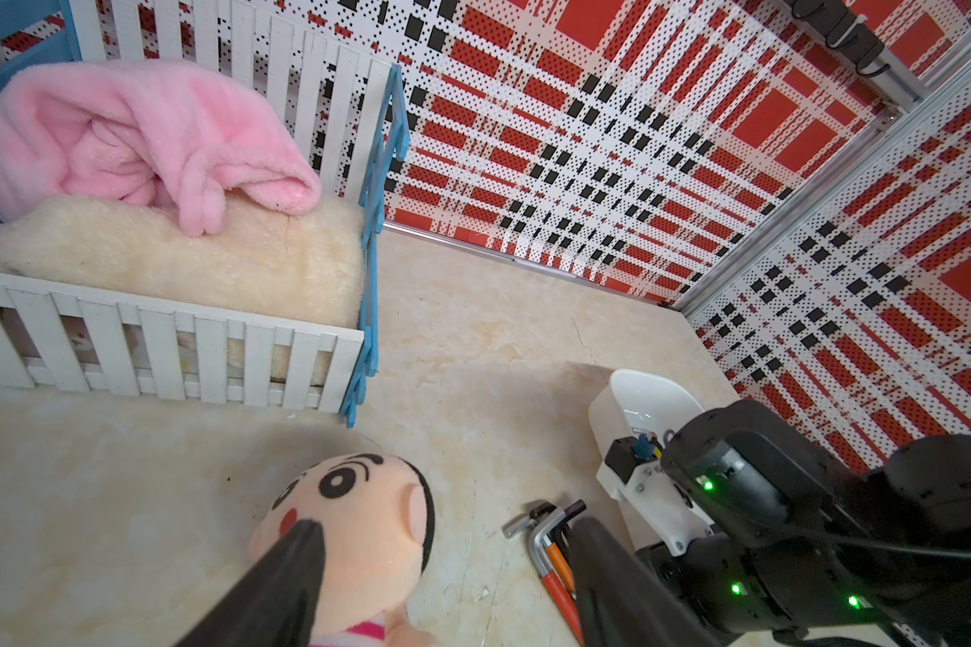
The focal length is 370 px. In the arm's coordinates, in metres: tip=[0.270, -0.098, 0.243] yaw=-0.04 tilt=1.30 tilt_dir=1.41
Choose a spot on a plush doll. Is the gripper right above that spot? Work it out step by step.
Plush doll: at (361, 493)
Where the gripper would land: (329, 643)
Offset right in the image ≈ 0.000 m
Offset up in the image ≈ 0.060 m
Image right, in the arm's axes = (cos(yaw), sin(yaw)) = (cos(-0.04), sin(-0.04)) = (0.999, -0.040)
Image up, in the arm's axes = (-sin(yaw), cos(yaw)) = (0.040, 0.999)
Move = offset right × image right + offset up × image up = 0.000 × (0.999, -0.040) + 0.060 × (0.040, 0.999) = (0.002, 0.060) m
Goal = tip + move = (0.270, -0.098) + (0.002, 0.060) = (0.272, -0.038) m
Distance to move = √(0.002² + 0.060²) = 0.060 m
Lined up (within 0.02 m)? 0.060 ≥ 0.02, so no
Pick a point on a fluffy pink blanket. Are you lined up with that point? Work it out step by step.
Fluffy pink blanket: at (154, 133)
Where the gripper would land: (329, 643)
Offset right in the image ≈ -0.182 m
Offset up in the image ≈ 0.226 m
Image right, in the arm's axes = (cos(yaw), sin(yaw)) = (cos(-0.04), sin(-0.04)) = (0.999, -0.040)
Image up, in the arm's axes = (-sin(yaw), cos(yaw)) = (0.040, 0.999)
Move = offset right × image right + offset up × image up = -0.182 × (0.999, -0.040) + 0.226 × (0.040, 0.999) = (-0.173, 0.233) m
Goal = tip + move = (0.270, -0.098) + (-0.173, 0.233) = (0.097, 0.135) m
Distance to move = √((-0.173)² + 0.233²) = 0.290 m
Lined up (within 0.02 m)? 0.290 ≥ 0.02, so no
